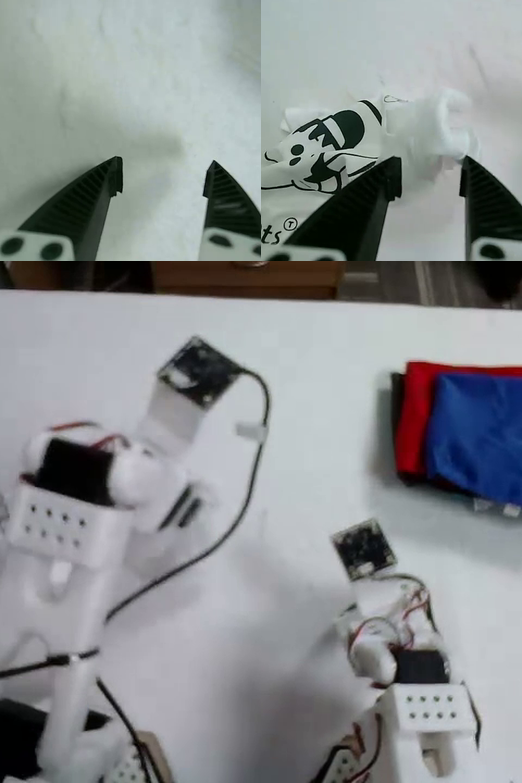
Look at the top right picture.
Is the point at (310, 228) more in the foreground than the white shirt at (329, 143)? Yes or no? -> yes
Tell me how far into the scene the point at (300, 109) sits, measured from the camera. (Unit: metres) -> roughly 0.308 metres
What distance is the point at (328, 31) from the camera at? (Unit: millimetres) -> roughly 301 millimetres
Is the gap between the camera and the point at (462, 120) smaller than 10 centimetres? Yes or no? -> no
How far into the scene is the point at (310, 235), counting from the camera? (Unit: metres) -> roughly 0.087 metres
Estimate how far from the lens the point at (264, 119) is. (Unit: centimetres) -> roughly 32.2 centimetres
